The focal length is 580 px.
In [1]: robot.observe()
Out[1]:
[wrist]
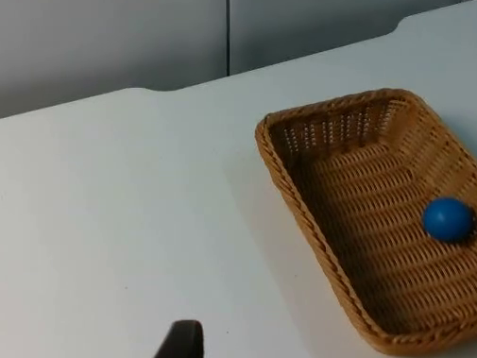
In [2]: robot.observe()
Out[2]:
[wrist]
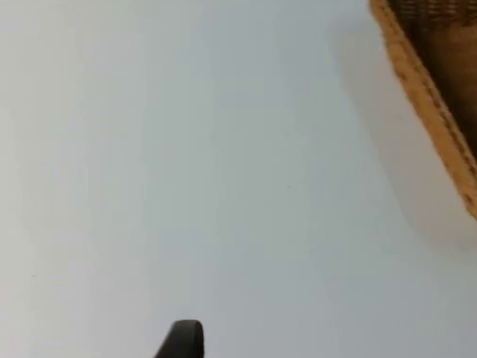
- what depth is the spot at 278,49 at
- about 59.2 centimetres
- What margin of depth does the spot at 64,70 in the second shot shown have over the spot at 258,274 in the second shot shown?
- about 15.3 centimetres
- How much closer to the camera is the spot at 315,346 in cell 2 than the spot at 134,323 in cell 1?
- 12.1 centimetres
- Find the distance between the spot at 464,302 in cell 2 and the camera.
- about 41.2 centimetres
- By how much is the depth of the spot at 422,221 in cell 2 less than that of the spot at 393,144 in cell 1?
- 19.7 centimetres
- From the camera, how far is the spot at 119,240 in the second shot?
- about 44.3 centimetres
